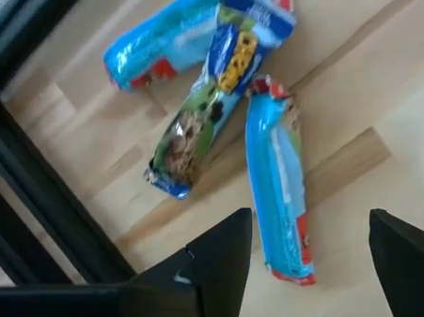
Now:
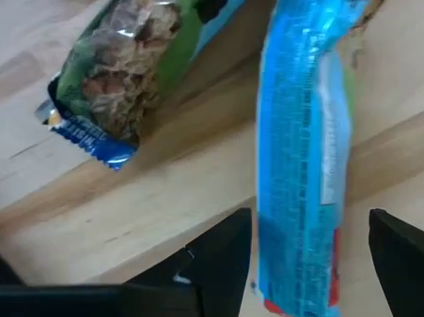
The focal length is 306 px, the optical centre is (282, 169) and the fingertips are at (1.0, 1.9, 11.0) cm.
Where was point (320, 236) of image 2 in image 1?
[288, 221]
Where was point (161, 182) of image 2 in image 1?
[205, 206]
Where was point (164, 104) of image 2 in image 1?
[201, 163]
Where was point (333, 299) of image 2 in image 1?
[305, 259]
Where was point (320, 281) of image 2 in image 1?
[294, 249]
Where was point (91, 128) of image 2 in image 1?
[167, 180]
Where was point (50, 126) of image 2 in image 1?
[149, 181]
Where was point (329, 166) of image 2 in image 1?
[284, 182]
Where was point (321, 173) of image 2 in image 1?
[280, 187]
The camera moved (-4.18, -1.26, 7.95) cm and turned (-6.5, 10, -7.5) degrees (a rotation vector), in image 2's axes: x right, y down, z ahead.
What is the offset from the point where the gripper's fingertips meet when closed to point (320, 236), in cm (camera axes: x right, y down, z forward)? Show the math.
Same point in image 1: (288, 221)
Lens distortion: small
With the camera's turn undone = (288, 221) rotated by (6.5, -10, 7.5) degrees = (230, 183)
Parallax in x = 230 − 320 = -90 px
Pixels from centre = 230 − 282 = -52 px
Depth = (focal length × move right − pixels from centre × move ahead) ÷ parallax = (306 × (-4.18) − (-52) × 7.95) ÷ (-90) = (-1279.08 − (-413.4)) ÷ (-90) = -865.68 ÷ (-90) = 9.6 cm
Right of the camera = (x − centre x) × depth ÷ focal length = (320 − 282) × 9.6 ÷ 306 = 1.2 cm
Down from the camera = (y − centre y) × depth ÷ focal length = (236 − 169) × 9.6 ÷ 306 = 2.1 cm
From the fingertips = (right, down, depth) − fingertips = (1.2, 2.1, 9.6) − (1.0, 1.9, 11.0) = (0.2, 0.2, -1.4) cm
Between the fingers? yes
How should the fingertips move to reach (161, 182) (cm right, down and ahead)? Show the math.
Same point in image 1: (205, 206)
Lens distortion: small
With the camera's turn undone = (205, 206) rotated by (6.5, -10, 7.5) degrees = (143, 158)
Parallax in y = 158 − 182 = -24 px
Pixels from centre = 158 − 169 = -11 px
Depth = (focal length × move down − pixels from centre × move ahead) ÷ parallax = (306 × (-1.26) − (-11) × 7.95) ÷ (-24) = (-385.56 − (-87.45)) ÷ (-24) = -298.11 ÷ (-24) = 12.4 cm
Right of the camera = (x − centre x) × depth ÷ focal length = (161 − 282) × 12.4 ÷ 306 = -4.9 cm
Down from the camera = (y − centre y) × depth ÷ focal length = (182 − 169) × 12.4 ÷ 306 = 0.5 cm
From the fingertips = (right, down, depth) − fingertips = (-4.9, 0.5, 12.4) − (1.0, 1.9, 11.0) = (-5.9, -1.4, 1.4) cm
Between the fingers? no
